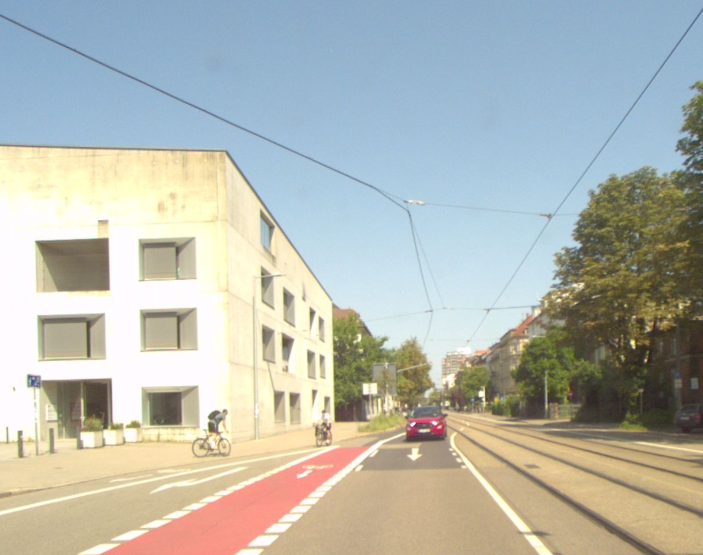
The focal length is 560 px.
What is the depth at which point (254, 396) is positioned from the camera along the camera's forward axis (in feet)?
96.8

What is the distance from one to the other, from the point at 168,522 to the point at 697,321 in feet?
121

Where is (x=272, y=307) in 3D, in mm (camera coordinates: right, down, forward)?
(-4536, 1939, 34463)

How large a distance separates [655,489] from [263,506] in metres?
6.77

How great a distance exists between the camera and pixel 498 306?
77.4 feet

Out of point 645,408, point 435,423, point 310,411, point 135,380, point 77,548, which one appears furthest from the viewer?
point 310,411

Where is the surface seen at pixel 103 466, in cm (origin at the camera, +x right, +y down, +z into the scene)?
(-760, 581, 1732)

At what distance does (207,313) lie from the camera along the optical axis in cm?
2714

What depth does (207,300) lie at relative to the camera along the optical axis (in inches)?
1074

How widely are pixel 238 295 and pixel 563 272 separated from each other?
20269mm

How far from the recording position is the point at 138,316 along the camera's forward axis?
27.6m

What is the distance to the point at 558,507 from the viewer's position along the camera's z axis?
24.5ft

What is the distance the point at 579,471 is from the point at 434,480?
336 centimetres

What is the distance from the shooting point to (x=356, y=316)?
202 ft

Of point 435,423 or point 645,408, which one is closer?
point 435,423

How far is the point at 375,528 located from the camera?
723 centimetres

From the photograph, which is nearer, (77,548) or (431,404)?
(77,548)

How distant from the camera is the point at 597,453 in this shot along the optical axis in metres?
14.8

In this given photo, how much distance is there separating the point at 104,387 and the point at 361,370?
33.3 meters

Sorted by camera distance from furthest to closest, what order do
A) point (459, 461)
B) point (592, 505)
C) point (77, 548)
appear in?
point (459, 461)
point (592, 505)
point (77, 548)

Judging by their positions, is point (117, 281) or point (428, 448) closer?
point (428, 448)

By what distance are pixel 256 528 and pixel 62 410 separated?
25.3 metres

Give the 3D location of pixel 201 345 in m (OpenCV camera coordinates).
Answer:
(-6.83, 3.24, 26.85)
